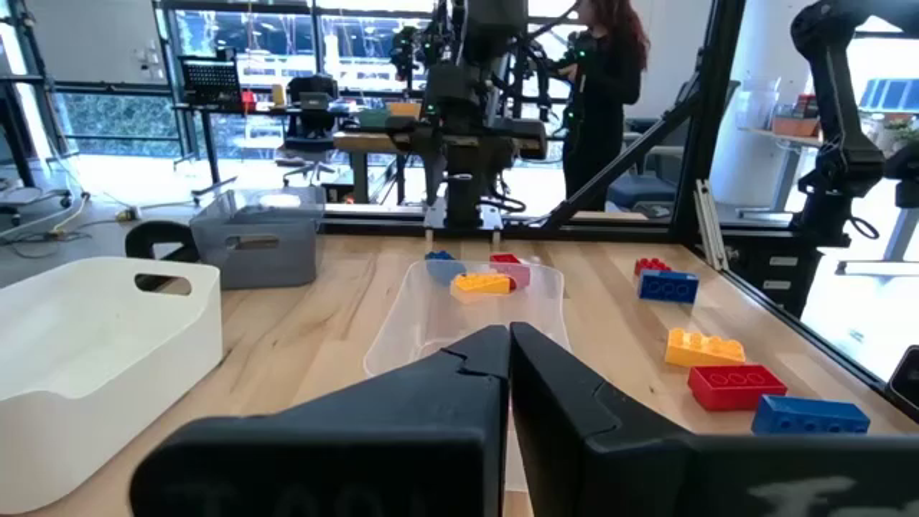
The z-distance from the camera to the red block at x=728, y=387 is 37.5 cm.
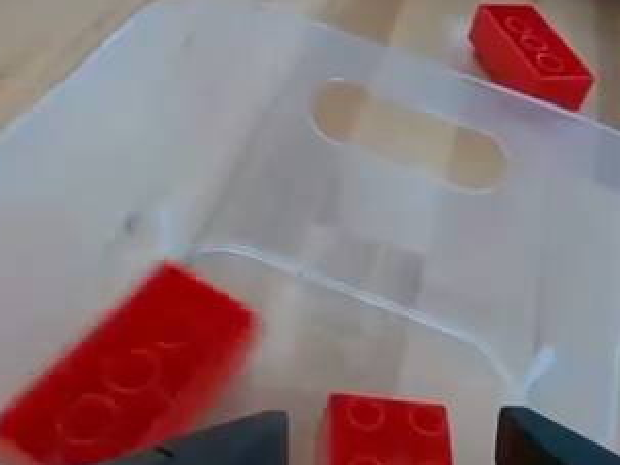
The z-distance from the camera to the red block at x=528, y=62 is 30.5 cm.
